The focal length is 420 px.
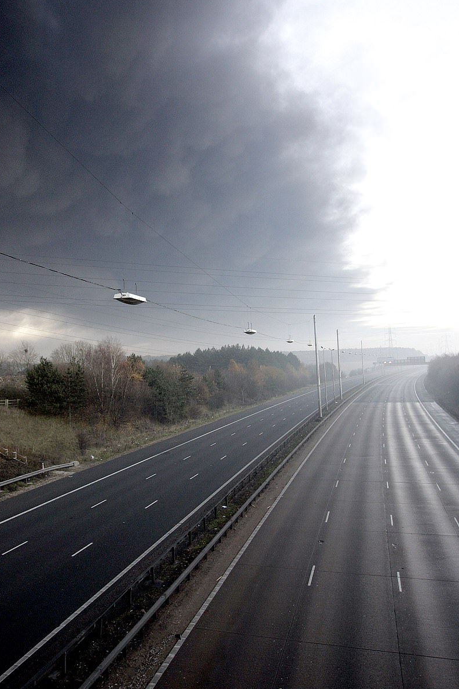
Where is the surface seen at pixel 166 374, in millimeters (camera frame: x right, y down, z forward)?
(-10287, 5097, 68442)

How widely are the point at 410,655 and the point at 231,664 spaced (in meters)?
4.51

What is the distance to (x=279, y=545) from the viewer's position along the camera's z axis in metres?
18.3

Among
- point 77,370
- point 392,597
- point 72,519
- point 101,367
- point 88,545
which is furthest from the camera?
point 101,367

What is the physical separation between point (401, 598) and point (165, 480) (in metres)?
19.1

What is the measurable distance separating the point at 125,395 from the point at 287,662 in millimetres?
50778

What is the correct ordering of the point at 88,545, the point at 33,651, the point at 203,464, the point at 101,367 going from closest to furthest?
the point at 33,651, the point at 88,545, the point at 203,464, the point at 101,367

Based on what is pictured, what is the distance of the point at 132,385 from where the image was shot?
60568 millimetres

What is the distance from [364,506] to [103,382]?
4280cm

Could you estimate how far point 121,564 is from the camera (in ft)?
54.5

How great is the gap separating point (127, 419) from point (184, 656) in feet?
159

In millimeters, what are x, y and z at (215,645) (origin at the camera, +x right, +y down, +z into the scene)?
(-403, 8005, 11378)

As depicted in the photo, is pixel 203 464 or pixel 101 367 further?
pixel 101 367

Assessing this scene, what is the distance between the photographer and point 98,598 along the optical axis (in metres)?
13.9

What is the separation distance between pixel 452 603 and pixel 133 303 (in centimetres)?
1394

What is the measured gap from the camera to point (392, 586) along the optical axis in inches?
577

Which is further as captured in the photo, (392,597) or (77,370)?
(77,370)

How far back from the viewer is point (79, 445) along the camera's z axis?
138ft

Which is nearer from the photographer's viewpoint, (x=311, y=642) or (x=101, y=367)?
(x=311, y=642)

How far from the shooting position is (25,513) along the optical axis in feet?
75.7

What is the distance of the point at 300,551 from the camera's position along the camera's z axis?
695 inches

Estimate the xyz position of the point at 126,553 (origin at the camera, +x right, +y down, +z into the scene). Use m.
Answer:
(-4.32, 8.73, 17.62)

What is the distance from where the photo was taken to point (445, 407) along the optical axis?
234ft
